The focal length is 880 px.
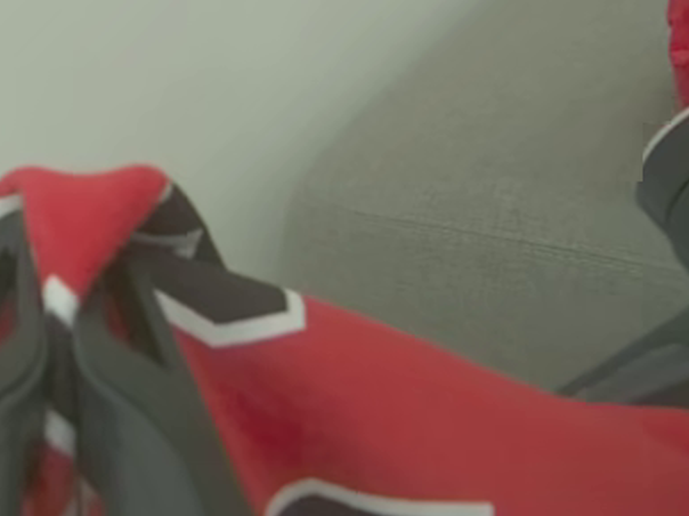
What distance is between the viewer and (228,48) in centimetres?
72.6

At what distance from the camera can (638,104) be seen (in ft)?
2.077

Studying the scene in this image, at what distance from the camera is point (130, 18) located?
2.090 feet

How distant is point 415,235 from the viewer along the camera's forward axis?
614 millimetres

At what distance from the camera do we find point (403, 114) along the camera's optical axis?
0.722 meters

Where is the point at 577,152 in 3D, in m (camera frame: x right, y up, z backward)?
(0.144, 0.069, -0.613)

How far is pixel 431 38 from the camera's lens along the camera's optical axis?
0.926 m

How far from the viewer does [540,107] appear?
66.7 centimetres

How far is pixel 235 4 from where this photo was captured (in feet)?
2.365

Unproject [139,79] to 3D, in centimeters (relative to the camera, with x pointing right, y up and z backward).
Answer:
(-15.2, 13.5, -65.7)

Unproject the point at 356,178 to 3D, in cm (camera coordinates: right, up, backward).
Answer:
(0.9, 5.7, -66.9)

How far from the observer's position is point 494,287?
1.911 feet
